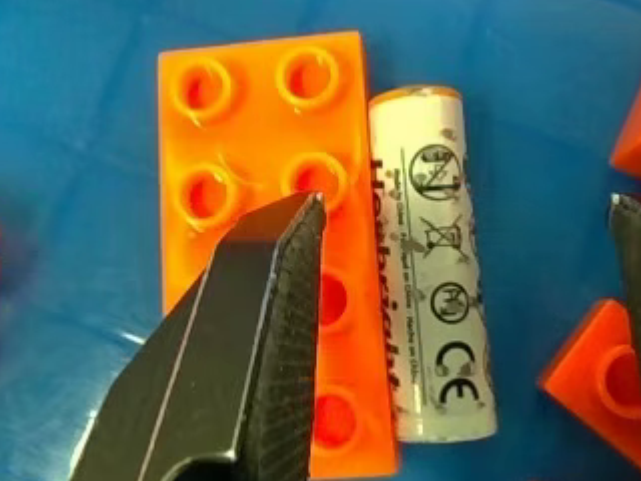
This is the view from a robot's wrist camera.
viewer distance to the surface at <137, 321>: 5.1 inches
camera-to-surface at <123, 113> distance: 5.3 inches
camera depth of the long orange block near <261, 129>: 4.7 inches
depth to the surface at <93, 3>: 5.5 inches
